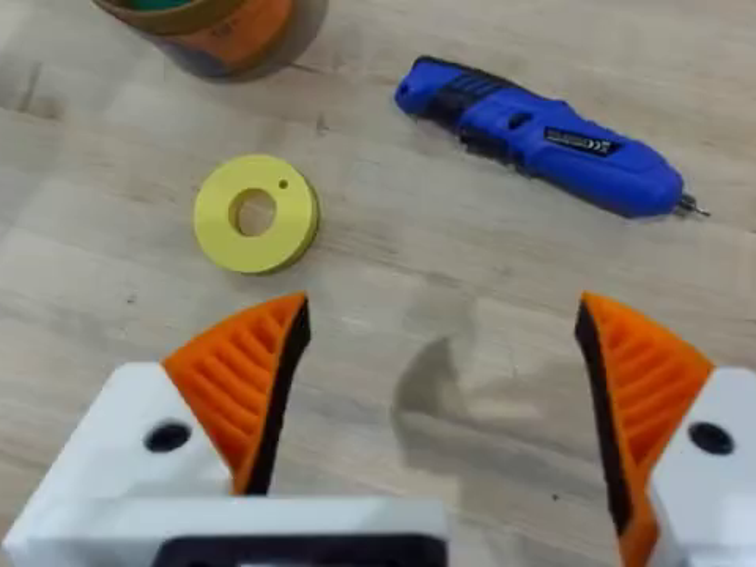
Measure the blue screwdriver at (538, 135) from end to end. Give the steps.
Actual span ~ 22.8 cm
Opposite edges: (405, 78), (696, 203)
Span in pixels = sqrt((696 - 405)**2 + (203 - 78)**2) = 317 px
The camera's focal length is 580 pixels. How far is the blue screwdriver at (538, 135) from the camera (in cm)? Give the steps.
Depth = focal length * actual span / span in pixels = 580 * 22.8 / 317 = 41.7 cm
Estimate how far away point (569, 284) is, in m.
0.41
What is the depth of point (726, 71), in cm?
43.2
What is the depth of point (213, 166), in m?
0.45
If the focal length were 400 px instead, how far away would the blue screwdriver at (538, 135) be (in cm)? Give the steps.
Depth = focal length * actual span / span in pixels = 400 * 22.8 / 317 = 28.8 cm
